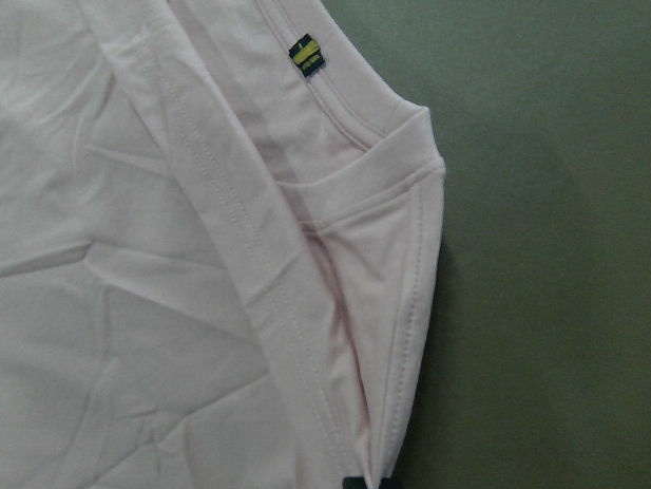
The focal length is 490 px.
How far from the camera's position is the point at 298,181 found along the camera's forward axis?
209mm

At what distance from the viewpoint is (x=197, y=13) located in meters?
0.220

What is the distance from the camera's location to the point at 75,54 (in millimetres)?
228

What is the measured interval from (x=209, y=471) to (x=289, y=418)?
0.150 feet

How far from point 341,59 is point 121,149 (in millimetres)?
107

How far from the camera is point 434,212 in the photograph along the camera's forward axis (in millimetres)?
189

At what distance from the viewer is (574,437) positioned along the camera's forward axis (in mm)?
186

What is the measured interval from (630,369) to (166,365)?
0.189 metres

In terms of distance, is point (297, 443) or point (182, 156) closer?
point (297, 443)

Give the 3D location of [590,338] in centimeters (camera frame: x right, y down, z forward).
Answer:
(10.2, 3.6, 18.7)

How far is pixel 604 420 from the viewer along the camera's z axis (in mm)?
185

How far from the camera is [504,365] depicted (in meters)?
0.192

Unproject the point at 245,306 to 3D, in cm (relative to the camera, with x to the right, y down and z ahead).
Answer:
(-3.4, 2.6, 20.8)

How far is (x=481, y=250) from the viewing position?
195 millimetres

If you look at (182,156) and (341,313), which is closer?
(341,313)

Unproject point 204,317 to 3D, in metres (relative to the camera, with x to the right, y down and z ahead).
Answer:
(-0.053, 0.032, 0.214)

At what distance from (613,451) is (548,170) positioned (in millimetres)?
110

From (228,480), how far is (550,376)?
139 mm

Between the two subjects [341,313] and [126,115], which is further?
[126,115]

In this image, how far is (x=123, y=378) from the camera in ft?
0.719

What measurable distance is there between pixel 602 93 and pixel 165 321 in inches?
8.05
